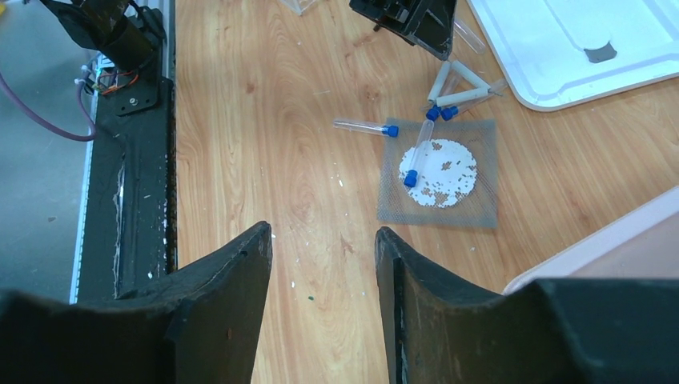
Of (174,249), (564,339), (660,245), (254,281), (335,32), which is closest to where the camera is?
(564,339)

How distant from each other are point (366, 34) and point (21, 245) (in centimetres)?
54.9

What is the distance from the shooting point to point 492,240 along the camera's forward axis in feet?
1.139

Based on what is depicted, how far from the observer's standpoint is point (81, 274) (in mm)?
424

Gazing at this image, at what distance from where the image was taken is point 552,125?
1.233ft

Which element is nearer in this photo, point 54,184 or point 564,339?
point 564,339

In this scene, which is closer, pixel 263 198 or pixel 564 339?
pixel 564 339

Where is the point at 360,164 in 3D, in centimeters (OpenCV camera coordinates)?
(2.9, -3.0, 40.5)

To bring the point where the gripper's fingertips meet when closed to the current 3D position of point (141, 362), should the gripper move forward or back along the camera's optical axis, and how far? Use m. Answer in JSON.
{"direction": "back", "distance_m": 0.094}

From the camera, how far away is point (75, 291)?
1.373 feet

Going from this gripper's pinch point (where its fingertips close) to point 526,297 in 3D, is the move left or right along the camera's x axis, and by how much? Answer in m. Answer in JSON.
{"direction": "right", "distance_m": 0.026}

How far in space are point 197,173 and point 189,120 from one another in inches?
3.43

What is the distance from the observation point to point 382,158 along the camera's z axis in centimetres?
40.2

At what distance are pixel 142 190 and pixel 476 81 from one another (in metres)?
0.438

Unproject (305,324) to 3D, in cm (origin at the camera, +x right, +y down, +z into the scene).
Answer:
(-3.2, 13.9, 35.5)

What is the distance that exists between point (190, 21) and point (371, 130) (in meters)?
0.375

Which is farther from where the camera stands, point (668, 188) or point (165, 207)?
point (165, 207)

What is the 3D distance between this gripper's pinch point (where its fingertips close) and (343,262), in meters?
0.229

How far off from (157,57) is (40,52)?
0.261 meters

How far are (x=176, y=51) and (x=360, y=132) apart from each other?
1.108 ft

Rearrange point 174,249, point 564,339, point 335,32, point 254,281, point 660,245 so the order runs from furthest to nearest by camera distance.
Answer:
point 335,32
point 174,249
point 660,245
point 254,281
point 564,339

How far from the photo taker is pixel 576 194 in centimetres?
34.6

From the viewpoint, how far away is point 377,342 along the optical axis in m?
0.336

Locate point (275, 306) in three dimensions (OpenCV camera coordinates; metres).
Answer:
(-0.065, 0.124, 0.367)

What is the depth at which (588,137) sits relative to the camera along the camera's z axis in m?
0.363

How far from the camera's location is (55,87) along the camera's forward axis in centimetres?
55.9

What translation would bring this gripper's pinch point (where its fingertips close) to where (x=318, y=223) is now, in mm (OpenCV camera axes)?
(-14, 20, 241)
